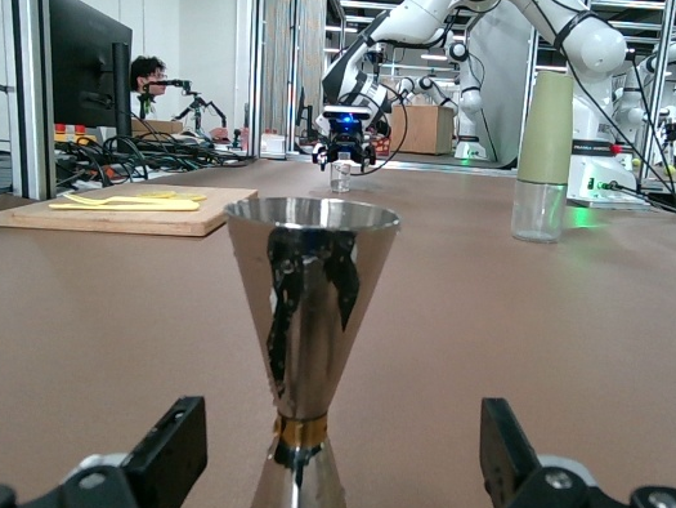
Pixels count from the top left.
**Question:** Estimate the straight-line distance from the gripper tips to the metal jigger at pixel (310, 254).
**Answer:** 0.073 meters.

